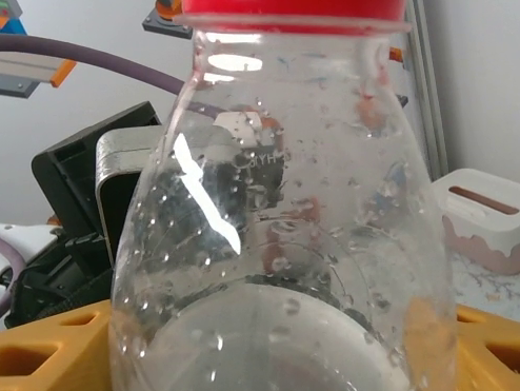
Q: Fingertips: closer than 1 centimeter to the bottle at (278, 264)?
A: No
